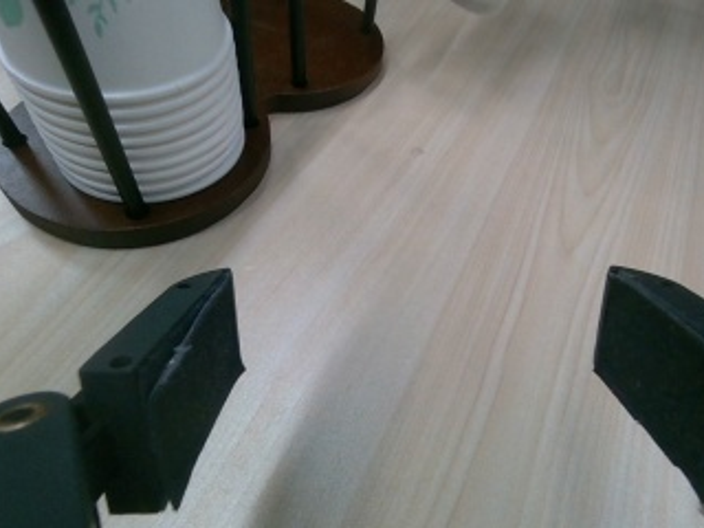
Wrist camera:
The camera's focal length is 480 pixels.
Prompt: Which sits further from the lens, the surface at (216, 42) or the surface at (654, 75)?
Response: surface at (654, 75)

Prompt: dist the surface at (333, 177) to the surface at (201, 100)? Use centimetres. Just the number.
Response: 6.8

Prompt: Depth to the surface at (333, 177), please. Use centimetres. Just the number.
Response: 21.1

